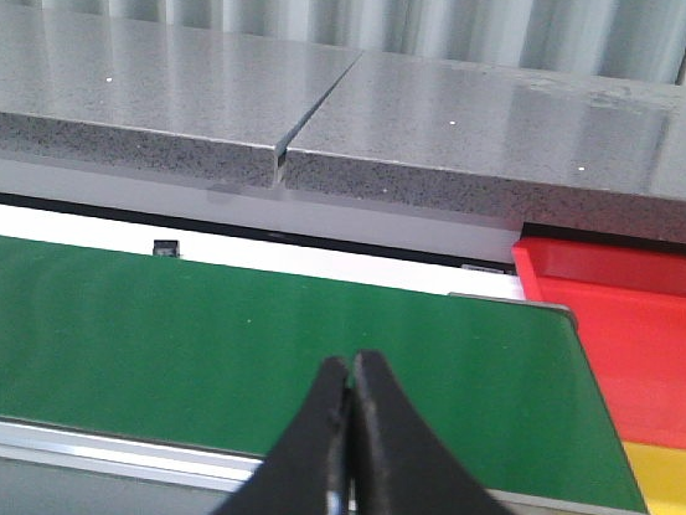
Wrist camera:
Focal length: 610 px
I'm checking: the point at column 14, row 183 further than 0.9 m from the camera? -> nope
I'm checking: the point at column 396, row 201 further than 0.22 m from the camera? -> yep
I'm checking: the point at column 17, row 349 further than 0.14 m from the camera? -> yep
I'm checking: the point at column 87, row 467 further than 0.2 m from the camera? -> yep
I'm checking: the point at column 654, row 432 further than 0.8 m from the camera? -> nope
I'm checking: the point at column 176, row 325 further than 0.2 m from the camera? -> yep
